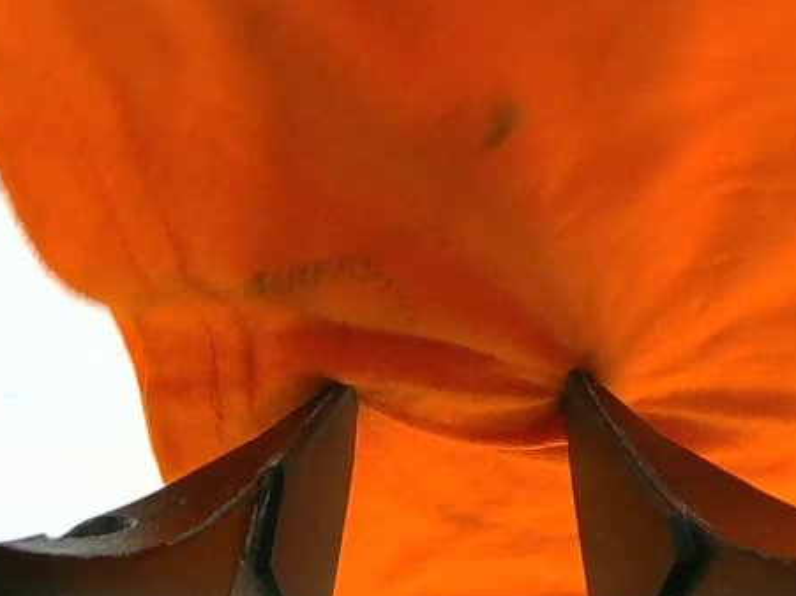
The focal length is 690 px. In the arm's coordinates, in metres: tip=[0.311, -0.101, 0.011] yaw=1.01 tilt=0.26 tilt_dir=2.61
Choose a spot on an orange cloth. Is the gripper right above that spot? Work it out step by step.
Orange cloth: pixel (680, 140)
Spot straight below the gripper: (457, 396)
Error right in the picture ≈ 0.036 m
Error up in the picture ≈ 0.059 m
Picture right, in the arm's axes = (cos(yaw), sin(yaw)) = (cos(1.01), sin(1.01)) = (0.532, 0.847)
Picture up, in the arm's axes = (-sin(yaw), cos(yaw)) = (-0.847, 0.532)
Move = error right × picture right + error up × picture up = 0.036 × (0.532, 0.847) + 0.059 × (-0.847, 0.532) = (-0.031, 0.062) m
New position = tip + move = (0.311, -0.101) + (-0.031, 0.062) = (0.280, -0.039) m
Length of the move = √((-0.031)² + 0.062²) = 0.069 m
Lined up (within 0.02 m)? 0.069 ≥ 0.02, so no
